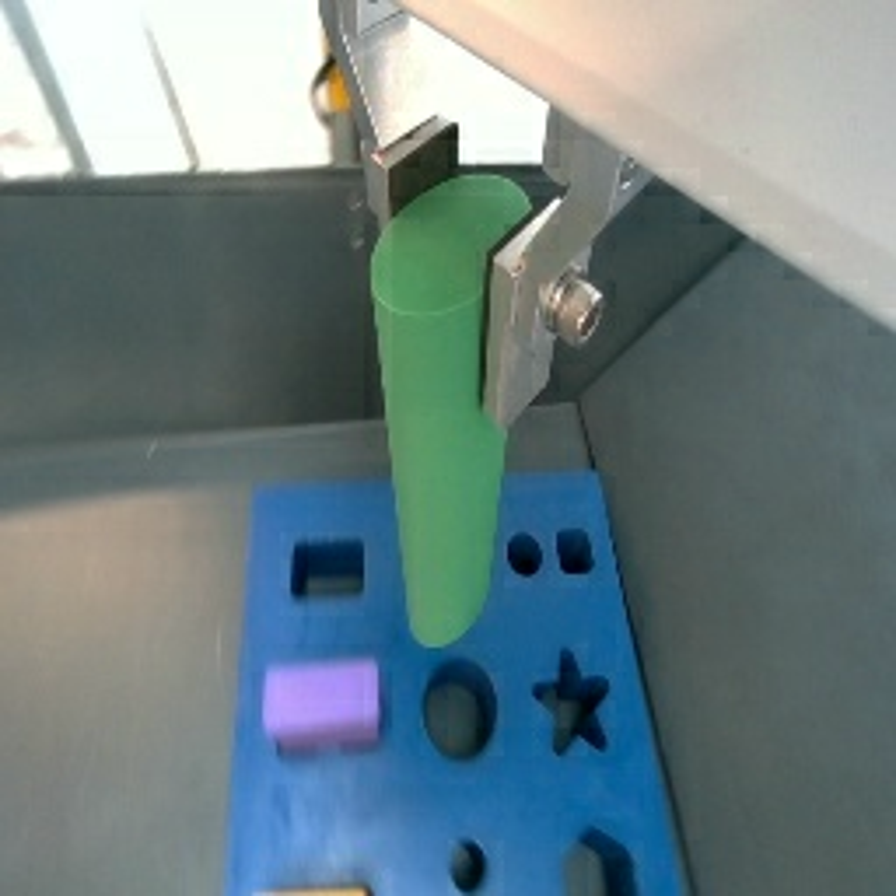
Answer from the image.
What depth would a depth sensor at the camera report for the blue board located at <386, 820>?
28.1 cm from the camera.

Length of the purple block located at <309, 705>?
Around 5.3 cm, longest side.

Tell me the distance between the camera and the purple block located at <309, 705>.
Roughly 25.2 cm from the viewpoint.

